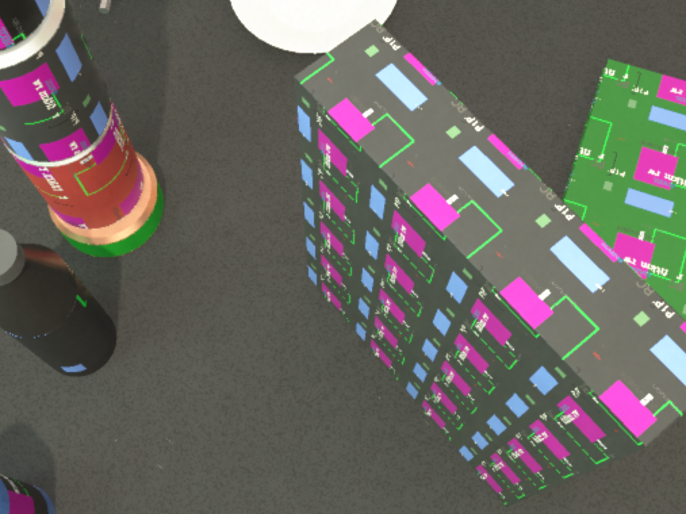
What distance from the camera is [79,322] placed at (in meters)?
0.541

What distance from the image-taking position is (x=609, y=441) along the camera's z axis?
1.183 feet

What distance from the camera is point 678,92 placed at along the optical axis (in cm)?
69.5

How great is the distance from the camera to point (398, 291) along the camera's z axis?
0.474 metres

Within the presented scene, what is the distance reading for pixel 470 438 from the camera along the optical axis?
552 millimetres

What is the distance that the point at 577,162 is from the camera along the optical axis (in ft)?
2.202

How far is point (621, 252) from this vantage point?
0.645 m

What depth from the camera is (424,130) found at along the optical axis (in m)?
0.381

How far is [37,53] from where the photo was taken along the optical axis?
1.393 feet
